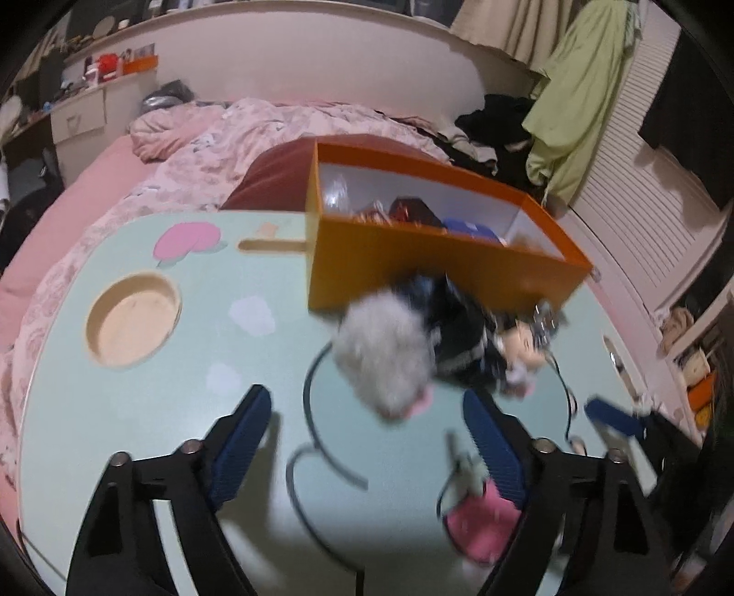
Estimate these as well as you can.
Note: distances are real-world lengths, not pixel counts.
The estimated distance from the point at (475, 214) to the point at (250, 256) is 22.6 cm.
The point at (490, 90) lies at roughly 94.3 cm from the camera.
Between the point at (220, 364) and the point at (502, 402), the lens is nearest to the point at (220, 364).
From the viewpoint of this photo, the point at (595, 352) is 22.4 cm away.
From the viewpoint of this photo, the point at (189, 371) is 12.9 cm away.
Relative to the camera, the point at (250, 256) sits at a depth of 19.4 cm.
